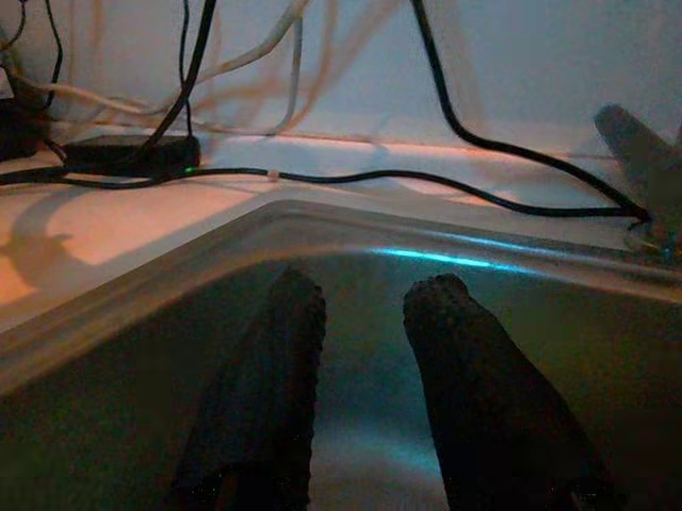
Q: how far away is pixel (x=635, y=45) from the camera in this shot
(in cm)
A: 25.0 centimetres
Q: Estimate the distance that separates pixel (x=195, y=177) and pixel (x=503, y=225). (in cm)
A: 27.6 centimetres
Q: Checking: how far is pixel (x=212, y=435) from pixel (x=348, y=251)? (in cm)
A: 21.4 centimetres
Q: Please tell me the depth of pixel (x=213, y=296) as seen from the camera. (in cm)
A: 24.4 centimetres
